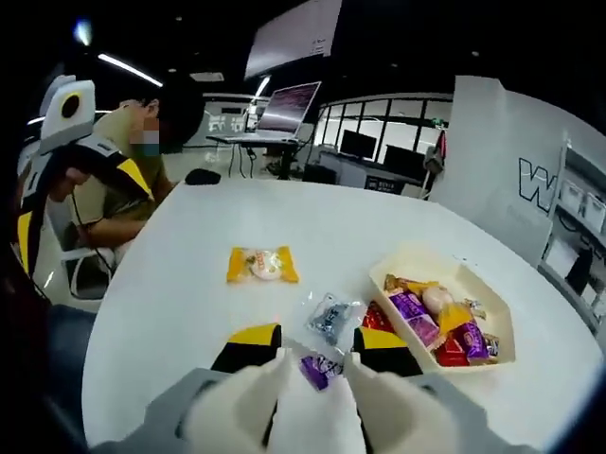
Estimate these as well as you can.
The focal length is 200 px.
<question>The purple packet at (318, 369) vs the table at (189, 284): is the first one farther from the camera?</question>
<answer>no</answer>
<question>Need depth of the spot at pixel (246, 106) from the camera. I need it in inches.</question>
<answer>About 181.2 in from the camera.</answer>
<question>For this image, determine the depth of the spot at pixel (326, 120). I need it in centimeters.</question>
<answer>Roughly 508.9 cm from the viewpoint.</answer>
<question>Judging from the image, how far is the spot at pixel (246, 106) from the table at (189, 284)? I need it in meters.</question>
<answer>Around 6.117 m, point to point.</answer>
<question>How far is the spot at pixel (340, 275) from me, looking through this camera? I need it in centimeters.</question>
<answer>The spot at pixel (340, 275) sits about 23.5 cm away.</answer>
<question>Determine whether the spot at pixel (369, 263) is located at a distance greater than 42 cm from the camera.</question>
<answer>no</answer>
